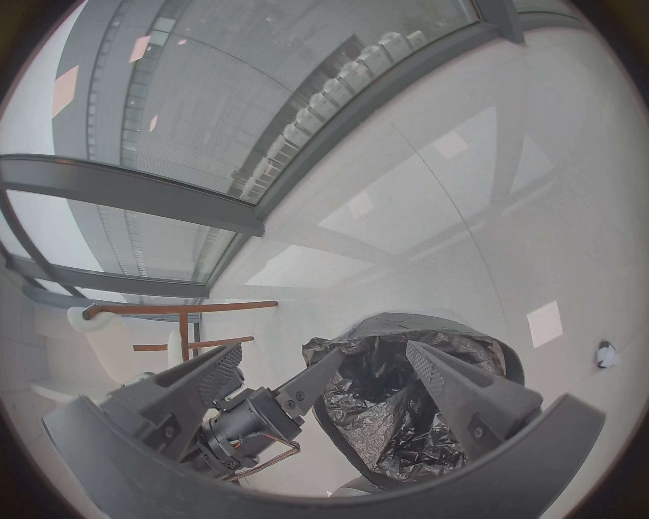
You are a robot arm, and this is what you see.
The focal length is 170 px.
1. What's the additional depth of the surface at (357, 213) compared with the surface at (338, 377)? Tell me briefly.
Around 295 mm deeper.
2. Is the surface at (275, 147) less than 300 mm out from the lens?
Nope
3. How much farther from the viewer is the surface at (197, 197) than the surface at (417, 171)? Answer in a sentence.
The surface at (197, 197) sits 305 mm further back.
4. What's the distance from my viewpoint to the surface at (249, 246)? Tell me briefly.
Maybe 1037 mm.
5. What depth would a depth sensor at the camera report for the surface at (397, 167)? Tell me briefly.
About 426 mm.
